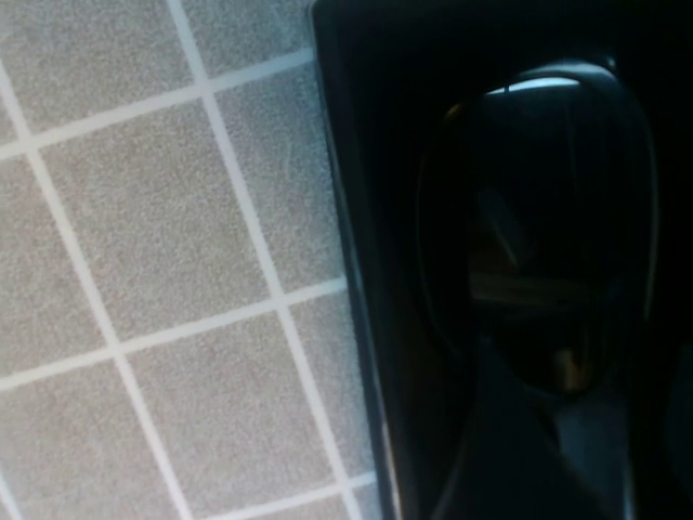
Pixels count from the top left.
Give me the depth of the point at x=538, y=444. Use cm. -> Approx. 8.1 centimeters.
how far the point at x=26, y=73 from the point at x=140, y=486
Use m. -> Approx. 0.097 meters.
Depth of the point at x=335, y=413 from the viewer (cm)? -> Approx. 15.3 centimeters.
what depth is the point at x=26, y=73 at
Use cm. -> Approx. 13.5 centimeters.
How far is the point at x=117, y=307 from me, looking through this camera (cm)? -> Approx. 14.7 centimeters.
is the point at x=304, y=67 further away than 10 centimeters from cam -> Yes.
